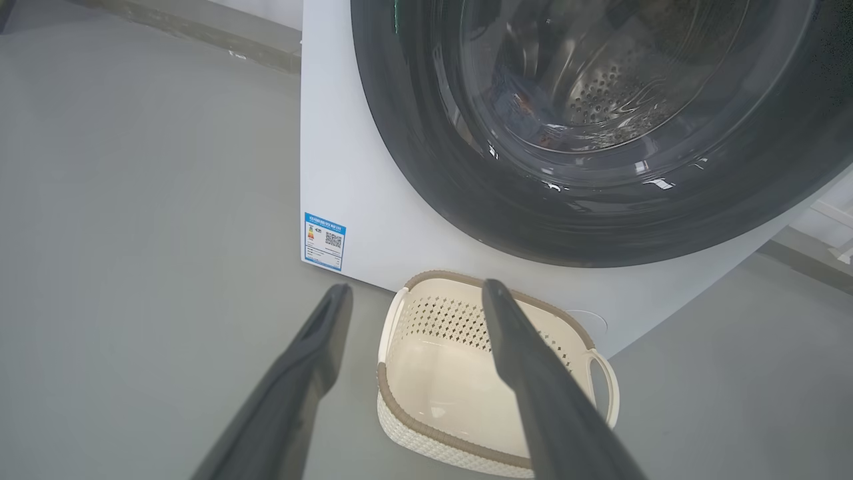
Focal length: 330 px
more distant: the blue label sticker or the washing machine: the blue label sticker
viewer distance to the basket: 46.2 centimetres
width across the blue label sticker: 6.3 centimetres
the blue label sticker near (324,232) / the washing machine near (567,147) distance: 34.3 centimetres
